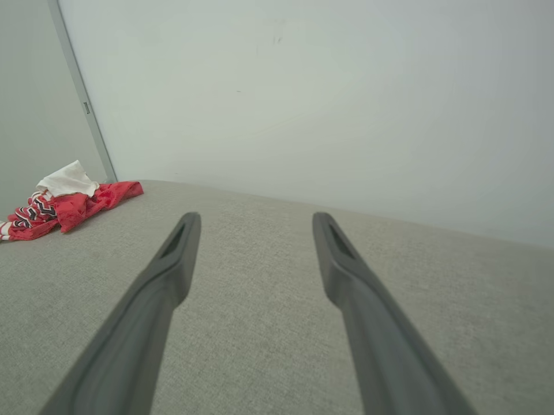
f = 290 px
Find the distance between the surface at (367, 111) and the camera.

0.53 metres.

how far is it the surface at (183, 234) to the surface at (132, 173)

1.01 metres.

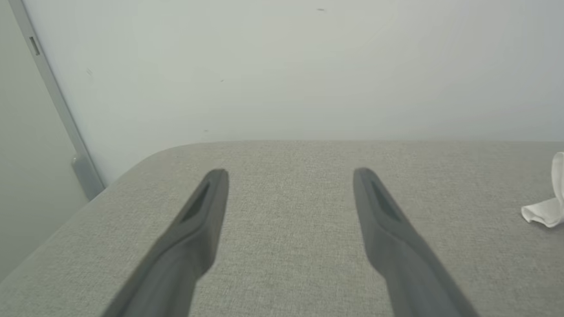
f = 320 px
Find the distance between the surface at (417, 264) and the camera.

0.07 metres.

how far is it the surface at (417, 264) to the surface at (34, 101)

0.85 metres.

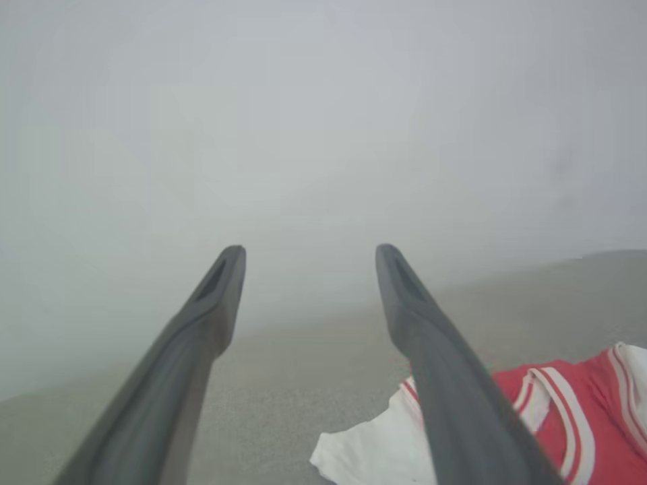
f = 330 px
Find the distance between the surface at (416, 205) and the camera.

0.64 metres.

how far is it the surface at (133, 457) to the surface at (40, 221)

0.60 metres.

